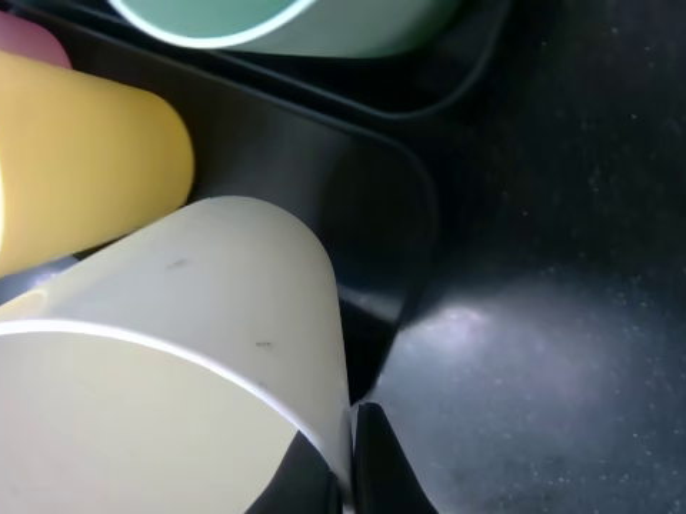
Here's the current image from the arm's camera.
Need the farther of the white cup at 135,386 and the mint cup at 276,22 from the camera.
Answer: white cup
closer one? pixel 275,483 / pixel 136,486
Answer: pixel 275,483
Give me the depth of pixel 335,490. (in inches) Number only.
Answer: 3
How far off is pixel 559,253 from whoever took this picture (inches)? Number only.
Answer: 6
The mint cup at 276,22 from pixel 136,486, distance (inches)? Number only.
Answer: 4
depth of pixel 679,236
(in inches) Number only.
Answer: 5
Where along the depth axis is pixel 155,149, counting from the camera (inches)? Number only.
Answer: 6
